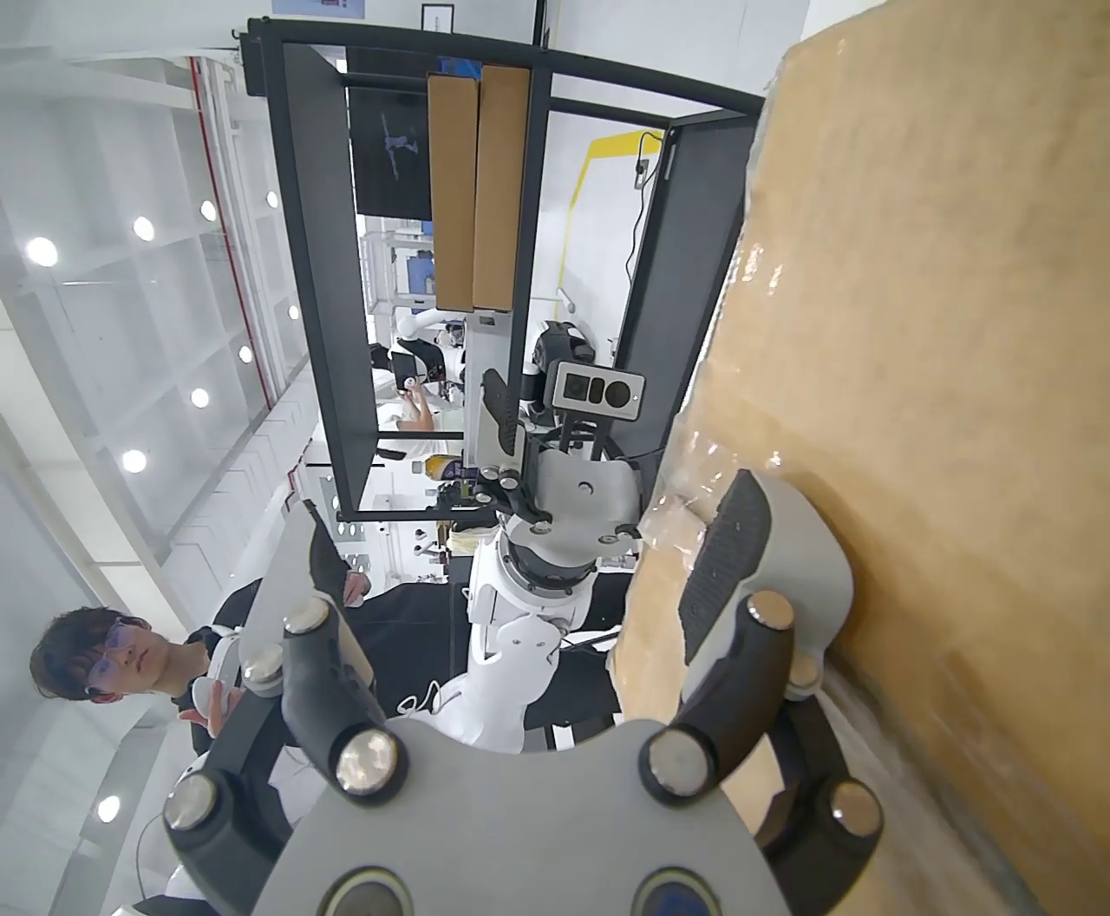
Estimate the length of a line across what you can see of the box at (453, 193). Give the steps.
Real span ~ 6.1 cm
Opposite edges: (431, 193), (474, 193)
Apparent span = 474 - 431 = 43 px
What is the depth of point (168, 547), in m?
3.82
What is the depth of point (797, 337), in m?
0.10
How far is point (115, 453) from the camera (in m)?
3.27
